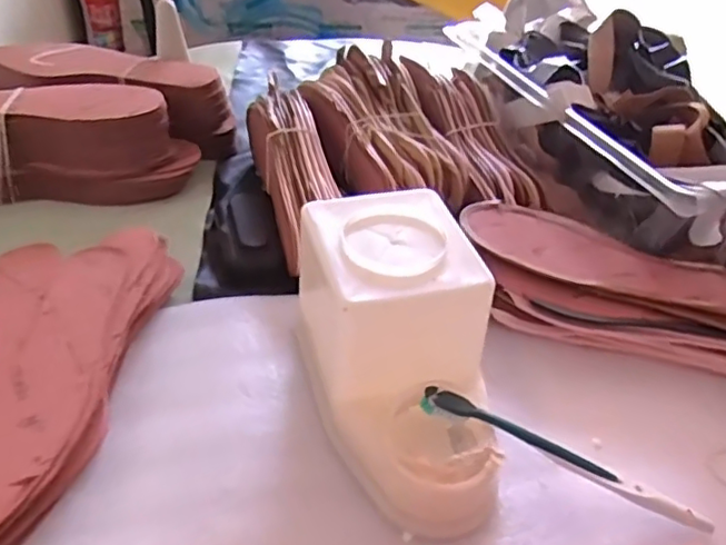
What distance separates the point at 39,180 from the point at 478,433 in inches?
18.94

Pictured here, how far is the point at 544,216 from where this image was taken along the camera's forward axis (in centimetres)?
56.1

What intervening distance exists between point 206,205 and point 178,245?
6.2cm

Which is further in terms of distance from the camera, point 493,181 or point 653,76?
point 653,76

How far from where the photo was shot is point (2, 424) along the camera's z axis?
405 mm

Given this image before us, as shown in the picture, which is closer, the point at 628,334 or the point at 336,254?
the point at 336,254

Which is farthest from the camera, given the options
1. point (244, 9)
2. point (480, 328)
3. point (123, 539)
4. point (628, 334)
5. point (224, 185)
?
point (244, 9)

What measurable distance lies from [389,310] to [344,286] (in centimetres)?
3.0

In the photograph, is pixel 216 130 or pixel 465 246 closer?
pixel 465 246

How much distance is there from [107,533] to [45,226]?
36.3 cm

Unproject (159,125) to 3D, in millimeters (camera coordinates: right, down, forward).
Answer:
(-191, -138, 631)

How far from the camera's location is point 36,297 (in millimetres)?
495

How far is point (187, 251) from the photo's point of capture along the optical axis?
593 millimetres

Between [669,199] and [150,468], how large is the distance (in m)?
0.412

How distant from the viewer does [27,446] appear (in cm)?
39.4

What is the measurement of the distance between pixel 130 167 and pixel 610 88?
485mm

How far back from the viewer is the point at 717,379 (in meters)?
0.495

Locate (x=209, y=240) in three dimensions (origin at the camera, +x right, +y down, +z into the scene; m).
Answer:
(-0.136, -0.028, 0.595)

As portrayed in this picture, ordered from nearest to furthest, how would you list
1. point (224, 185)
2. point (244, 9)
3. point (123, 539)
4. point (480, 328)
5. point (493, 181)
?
point (123, 539)
point (480, 328)
point (493, 181)
point (224, 185)
point (244, 9)

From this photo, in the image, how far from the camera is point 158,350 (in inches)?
19.21

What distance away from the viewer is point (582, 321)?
50.2 centimetres

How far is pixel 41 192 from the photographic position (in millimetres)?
644

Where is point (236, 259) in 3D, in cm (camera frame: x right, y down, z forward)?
(-10.7, -1.1, 56.5)
